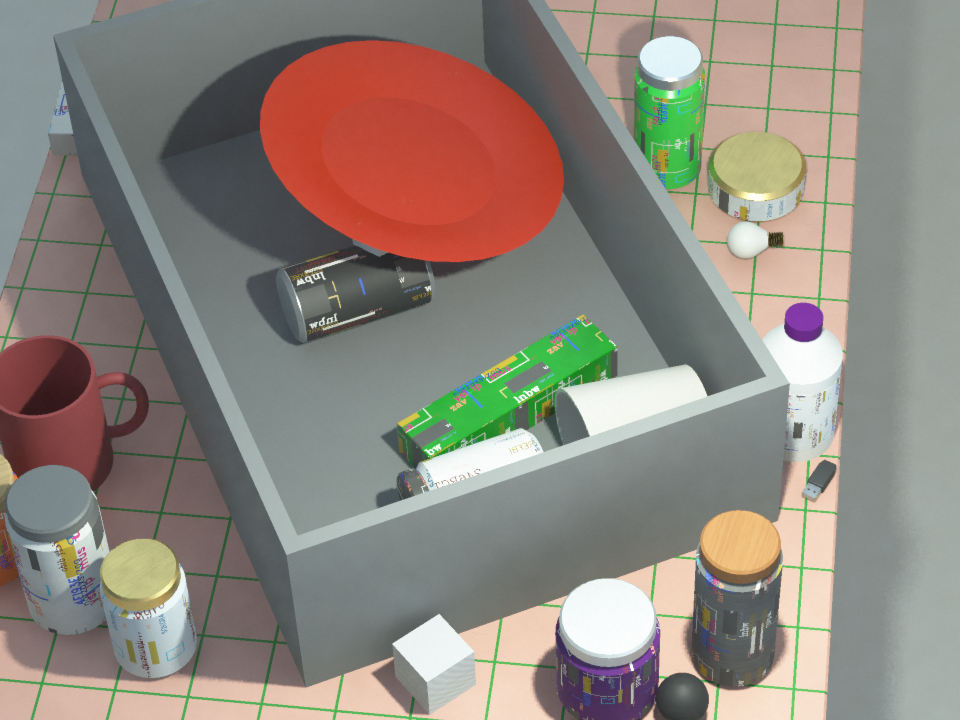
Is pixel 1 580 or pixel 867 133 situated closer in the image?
pixel 1 580

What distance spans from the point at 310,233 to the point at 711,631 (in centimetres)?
58.0

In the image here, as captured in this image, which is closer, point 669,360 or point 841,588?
point 669,360

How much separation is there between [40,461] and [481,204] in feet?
1.396

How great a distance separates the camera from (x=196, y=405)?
213.2cm

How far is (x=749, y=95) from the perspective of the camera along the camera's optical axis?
2443 millimetres

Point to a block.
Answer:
[434, 664]

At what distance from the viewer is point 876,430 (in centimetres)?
325.2

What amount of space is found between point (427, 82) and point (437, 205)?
0.145 metres

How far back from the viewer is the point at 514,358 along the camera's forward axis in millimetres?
2190

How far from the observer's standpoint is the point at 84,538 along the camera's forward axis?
78.49 inches

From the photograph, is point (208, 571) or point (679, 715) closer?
point (679, 715)

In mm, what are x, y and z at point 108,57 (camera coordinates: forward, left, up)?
(2299, 320, 261)

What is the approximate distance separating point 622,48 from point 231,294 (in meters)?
0.460

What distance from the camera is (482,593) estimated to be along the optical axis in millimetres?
2037

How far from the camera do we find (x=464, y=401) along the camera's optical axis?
216.2cm

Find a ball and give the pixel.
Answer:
(682, 697)

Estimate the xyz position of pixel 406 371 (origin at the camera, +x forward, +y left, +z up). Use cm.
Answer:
(223.6, 6.2, -1.0)

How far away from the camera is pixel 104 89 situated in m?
2.323
